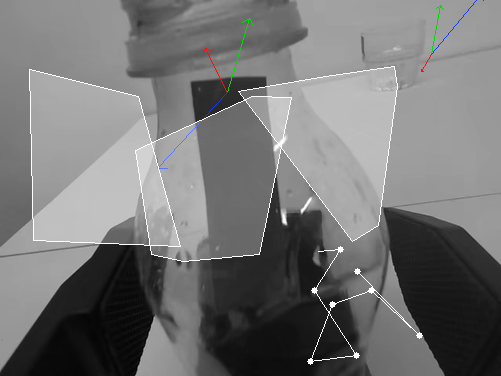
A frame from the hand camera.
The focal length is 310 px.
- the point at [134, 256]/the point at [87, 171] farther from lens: point at [87, 171]
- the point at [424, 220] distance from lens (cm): 8
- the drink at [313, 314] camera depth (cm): 7
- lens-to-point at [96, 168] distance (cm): 43
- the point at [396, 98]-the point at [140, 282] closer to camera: point at [140, 282]
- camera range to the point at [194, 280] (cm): 7
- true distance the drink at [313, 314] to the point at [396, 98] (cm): 42
